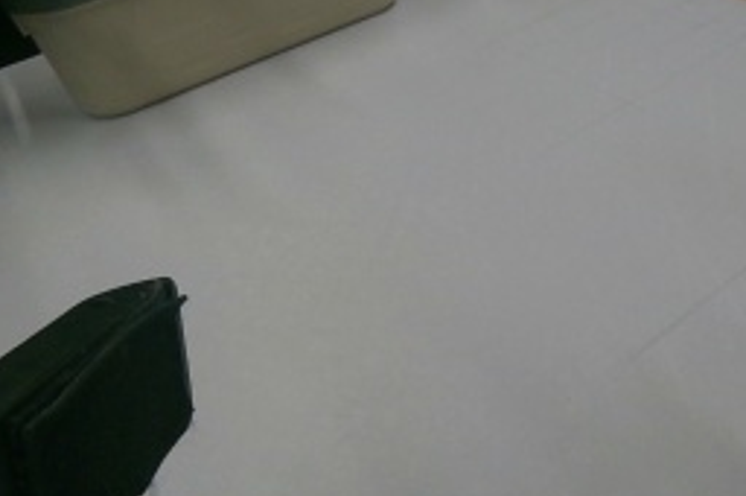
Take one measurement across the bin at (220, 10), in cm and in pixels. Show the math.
Real size: about 21.0 cm
Edges: (18, 23), (348, 23)
Size in the image = 348 - 18 = 330 px
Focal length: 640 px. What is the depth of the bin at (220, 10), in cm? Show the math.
Distance = focal length * real size / size in the image = 640 * 21.0 / 330 = 40.7 cm
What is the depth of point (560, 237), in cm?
28.5
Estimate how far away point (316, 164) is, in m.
0.35
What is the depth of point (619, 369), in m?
0.23
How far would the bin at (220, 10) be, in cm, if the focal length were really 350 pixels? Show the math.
Distance = focal length * real size / size in the image = 350 * 21.0 / 330 = 22.3 cm
